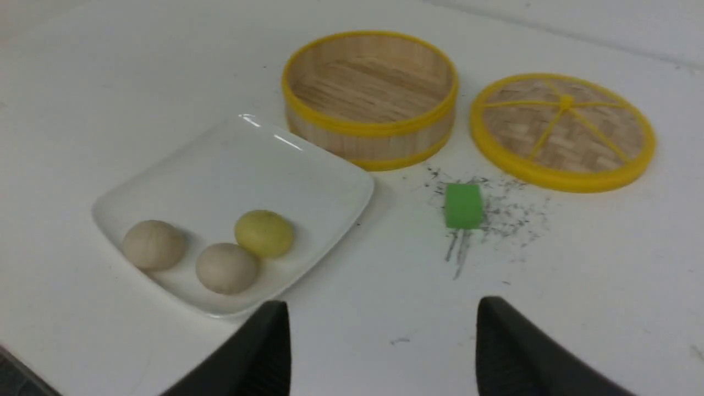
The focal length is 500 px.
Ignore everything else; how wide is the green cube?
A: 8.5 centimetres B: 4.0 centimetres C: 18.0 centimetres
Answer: B
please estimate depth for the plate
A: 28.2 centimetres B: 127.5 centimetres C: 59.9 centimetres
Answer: C
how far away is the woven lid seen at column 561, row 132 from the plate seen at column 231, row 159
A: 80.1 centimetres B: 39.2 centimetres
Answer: B
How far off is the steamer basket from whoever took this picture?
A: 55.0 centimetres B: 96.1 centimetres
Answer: A
